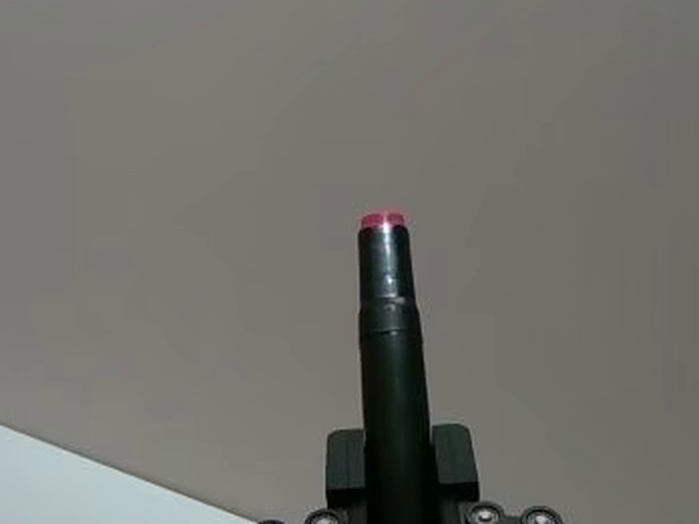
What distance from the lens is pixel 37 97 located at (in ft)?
1.75

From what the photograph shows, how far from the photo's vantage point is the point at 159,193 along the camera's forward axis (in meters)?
0.50

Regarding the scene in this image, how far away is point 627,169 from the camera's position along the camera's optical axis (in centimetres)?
36.8

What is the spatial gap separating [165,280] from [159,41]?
0.15 metres

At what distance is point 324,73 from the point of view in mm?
431

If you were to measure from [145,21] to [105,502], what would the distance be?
12.11 inches

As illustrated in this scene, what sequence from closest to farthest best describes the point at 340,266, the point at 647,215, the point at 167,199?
1. the point at 647,215
2. the point at 340,266
3. the point at 167,199

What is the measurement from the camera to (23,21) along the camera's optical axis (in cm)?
52.4

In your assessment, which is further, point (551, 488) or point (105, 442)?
point (105, 442)

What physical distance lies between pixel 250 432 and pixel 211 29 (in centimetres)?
24.9

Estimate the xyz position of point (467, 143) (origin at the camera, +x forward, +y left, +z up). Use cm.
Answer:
(40.2, -6.0, 6.1)

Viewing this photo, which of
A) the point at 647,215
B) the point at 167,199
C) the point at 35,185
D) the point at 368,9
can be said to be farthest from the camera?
the point at 35,185

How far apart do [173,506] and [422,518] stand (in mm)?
415

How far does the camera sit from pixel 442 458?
154mm

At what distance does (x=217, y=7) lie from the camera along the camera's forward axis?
1.490 feet

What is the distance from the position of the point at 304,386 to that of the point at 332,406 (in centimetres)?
2.1

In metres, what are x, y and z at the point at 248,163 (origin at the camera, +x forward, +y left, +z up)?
(0.467, 0.059, 0.058)

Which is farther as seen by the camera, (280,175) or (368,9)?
(280,175)

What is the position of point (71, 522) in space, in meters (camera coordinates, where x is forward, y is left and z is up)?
(0.502, 0.171, -0.160)

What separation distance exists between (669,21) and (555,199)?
0.10 metres

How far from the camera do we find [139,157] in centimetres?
50.3

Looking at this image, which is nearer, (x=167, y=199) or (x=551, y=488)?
(x=551, y=488)

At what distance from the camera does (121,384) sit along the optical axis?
549mm
